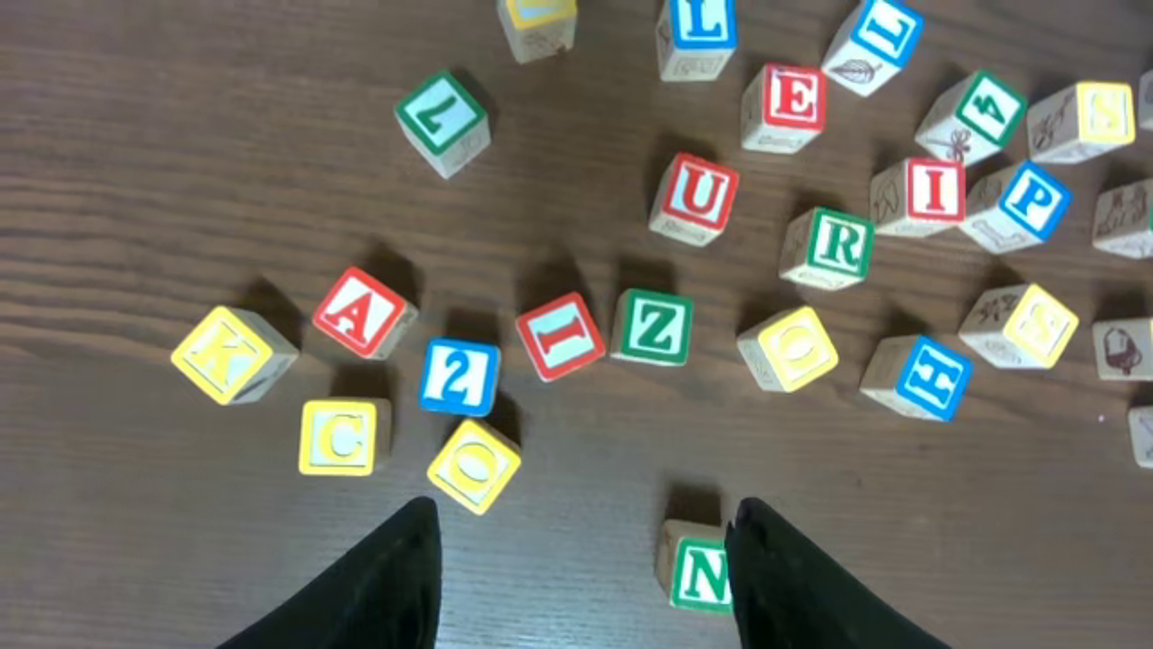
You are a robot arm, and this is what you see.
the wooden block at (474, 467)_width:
30 mm
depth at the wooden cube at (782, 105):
270 mm
